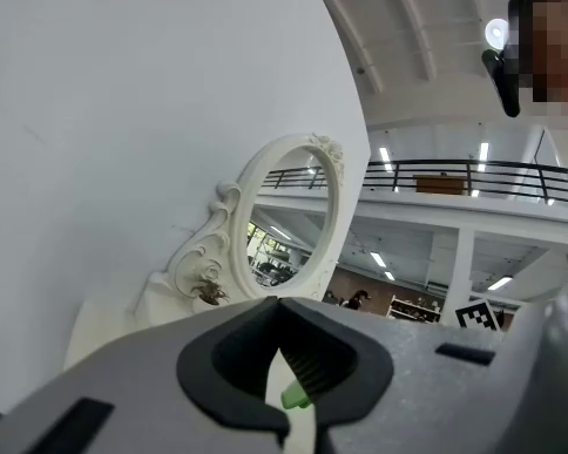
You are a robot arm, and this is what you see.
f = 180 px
1. Compare the depth of the point at (x=228, y=189) and the point at (x=441, y=202). Which is farther?
The point at (x=441, y=202) is further away.
2. Tell me how far into the scene the point at (x=191, y=150) sits, measured from the camera. Round it.
Somewhere near 38 centimeters.
3. From this vantage point, how far off is the point at (x=342, y=180)? Round it.
About 79 centimeters from the camera.
4. Say how far the point at (x=259, y=130) is from the point at (x=228, y=189). Round it.
It comes to 23 centimeters.
5. Please tell me the depth of the point at (x=209, y=130) as seen from the camera. Round it.
Maybe 39 centimeters.
